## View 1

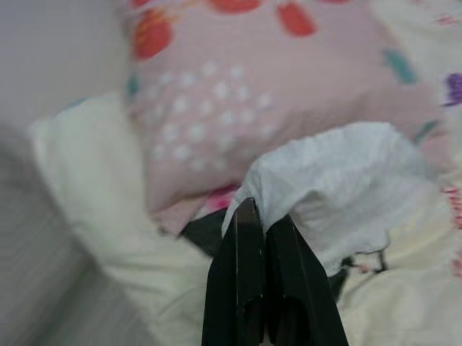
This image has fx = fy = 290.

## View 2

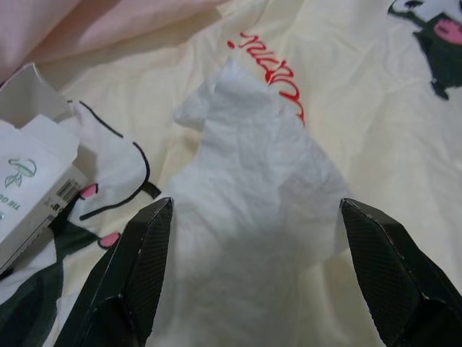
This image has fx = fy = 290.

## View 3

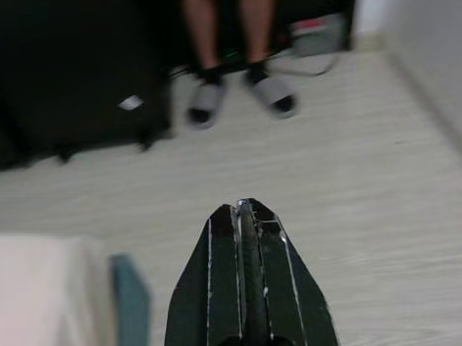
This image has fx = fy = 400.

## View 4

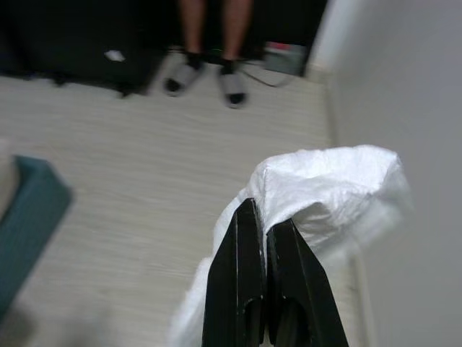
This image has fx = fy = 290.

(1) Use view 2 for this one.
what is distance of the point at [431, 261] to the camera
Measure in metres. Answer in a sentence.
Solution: The distance between the lens and the point at [431, 261] is 0.073 m.
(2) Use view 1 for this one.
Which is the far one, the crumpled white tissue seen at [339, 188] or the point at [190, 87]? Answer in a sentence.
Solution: Between the crumpled white tissue seen at [339, 188] and the point at [190, 87], the object deeper in the scene is the point at [190, 87].
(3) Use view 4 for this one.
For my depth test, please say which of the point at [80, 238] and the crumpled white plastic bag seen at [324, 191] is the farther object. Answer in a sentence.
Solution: Of the point at [80, 238] and the crumpled white plastic bag seen at [324, 191], the more distant from the viewpoint is the point at [80, 238].
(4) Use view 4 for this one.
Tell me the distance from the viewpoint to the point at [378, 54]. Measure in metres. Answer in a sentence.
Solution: The photo places the point at [378, 54] at a depth of 0.899 m.
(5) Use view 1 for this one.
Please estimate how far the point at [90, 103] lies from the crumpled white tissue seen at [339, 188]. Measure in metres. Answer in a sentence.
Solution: Between the point at [90, 103] and the crumpled white tissue seen at [339, 188], the distance is 0.337 m.
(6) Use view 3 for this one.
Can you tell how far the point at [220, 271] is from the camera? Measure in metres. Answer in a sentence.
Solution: The camera sees the point at [220, 271] at a depth of 0.078 m.
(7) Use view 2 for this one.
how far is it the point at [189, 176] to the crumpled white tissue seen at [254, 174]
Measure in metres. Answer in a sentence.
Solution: The real-world distance between the point at [189, 176] and the crumpled white tissue seen at [254, 174] is approximately 0.031 m.
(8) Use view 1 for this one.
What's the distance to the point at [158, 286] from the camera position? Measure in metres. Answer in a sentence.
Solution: The z-distance from the camera to the point at [158, 286] is 0.303 m.
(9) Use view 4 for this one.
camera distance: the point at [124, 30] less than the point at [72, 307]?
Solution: no
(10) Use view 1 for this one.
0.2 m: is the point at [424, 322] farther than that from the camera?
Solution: yes
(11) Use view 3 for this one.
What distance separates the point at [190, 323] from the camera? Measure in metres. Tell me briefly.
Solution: The point at [190, 323] is at a depth of 0.070 m.
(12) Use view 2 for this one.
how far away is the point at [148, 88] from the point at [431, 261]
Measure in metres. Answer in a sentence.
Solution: In the real scene, the point at [431, 261] and the point at [148, 88] are separated by 0.165 m, point to point.
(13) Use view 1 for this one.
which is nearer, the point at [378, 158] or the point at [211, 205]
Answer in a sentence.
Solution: Looking at the point at [378, 158] and the point at [211, 205], the camera sits closer to the point at [378, 158].
